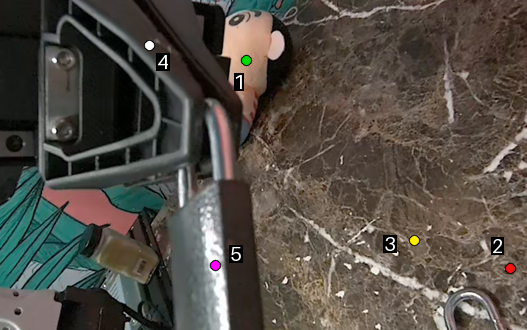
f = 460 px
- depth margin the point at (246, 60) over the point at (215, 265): 0.472m.
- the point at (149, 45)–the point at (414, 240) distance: 0.296m.
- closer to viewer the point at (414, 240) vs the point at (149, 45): The point at (149, 45).
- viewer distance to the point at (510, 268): 0.300m.
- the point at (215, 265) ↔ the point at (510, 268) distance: 0.272m.
